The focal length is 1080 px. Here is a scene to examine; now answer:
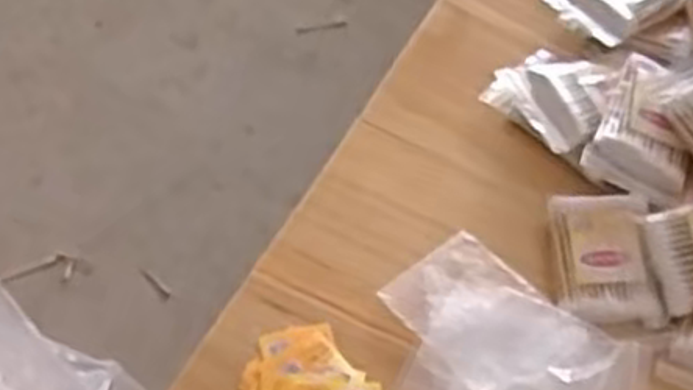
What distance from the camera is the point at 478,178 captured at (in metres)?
0.620

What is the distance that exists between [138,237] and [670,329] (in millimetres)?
688

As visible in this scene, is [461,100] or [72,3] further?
[72,3]

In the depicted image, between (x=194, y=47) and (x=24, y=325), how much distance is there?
20.70 inches

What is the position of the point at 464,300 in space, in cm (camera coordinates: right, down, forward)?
(6.1, 5.5, 55.7)

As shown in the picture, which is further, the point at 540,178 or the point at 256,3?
the point at 256,3

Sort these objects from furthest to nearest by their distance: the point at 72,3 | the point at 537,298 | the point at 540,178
the point at 72,3 → the point at 540,178 → the point at 537,298

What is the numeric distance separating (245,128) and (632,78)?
0.673m

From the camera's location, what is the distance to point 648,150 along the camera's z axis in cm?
59.0

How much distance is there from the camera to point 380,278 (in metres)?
0.574

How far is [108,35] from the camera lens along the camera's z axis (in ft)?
4.194

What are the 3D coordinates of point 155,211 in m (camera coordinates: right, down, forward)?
(-0.201, 0.017, 1.147)

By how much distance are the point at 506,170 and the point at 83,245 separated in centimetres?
61.8

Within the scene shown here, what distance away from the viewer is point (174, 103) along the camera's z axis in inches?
48.47

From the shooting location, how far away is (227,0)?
4.369 feet

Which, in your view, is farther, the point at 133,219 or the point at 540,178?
the point at 133,219

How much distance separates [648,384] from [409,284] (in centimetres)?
13.2

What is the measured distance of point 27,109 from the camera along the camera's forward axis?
1206 millimetres

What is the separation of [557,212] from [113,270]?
625mm

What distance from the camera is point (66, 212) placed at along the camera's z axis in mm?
1141

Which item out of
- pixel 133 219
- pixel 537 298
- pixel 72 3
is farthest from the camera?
pixel 72 3

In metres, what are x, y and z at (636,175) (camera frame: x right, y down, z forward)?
(0.163, -0.011, 0.604)

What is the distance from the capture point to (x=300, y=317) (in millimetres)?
552
